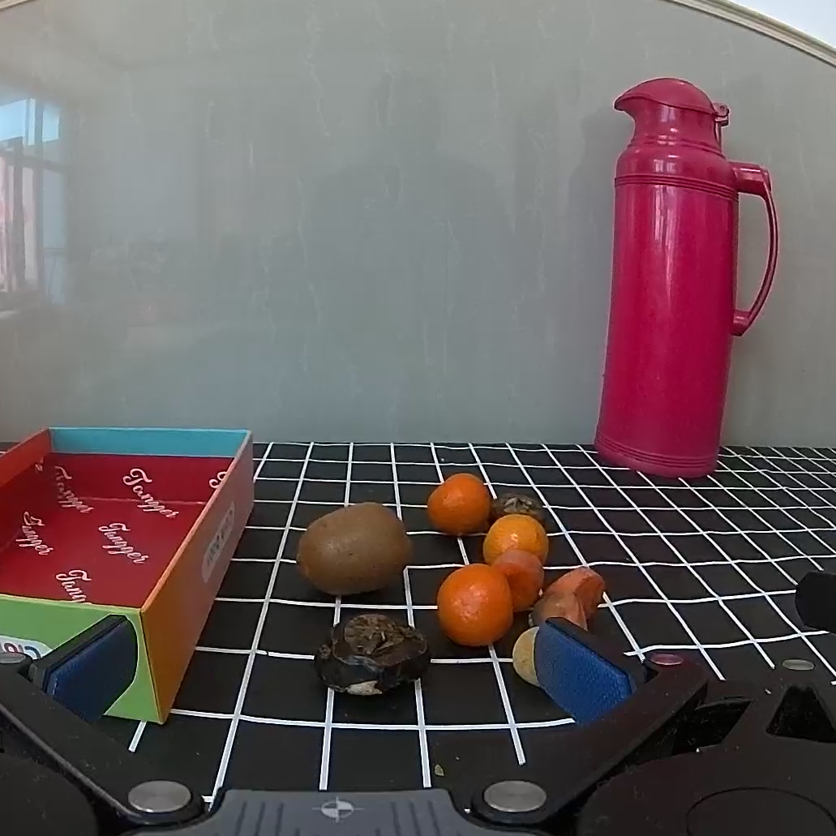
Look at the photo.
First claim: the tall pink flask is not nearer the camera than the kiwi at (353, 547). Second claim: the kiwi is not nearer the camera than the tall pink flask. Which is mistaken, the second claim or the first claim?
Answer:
The second claim.
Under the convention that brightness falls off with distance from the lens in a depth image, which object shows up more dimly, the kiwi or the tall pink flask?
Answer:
The tall pink flask.
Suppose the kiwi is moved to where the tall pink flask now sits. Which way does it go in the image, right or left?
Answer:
Right.
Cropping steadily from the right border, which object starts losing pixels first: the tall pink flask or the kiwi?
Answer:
The tall pink flask.
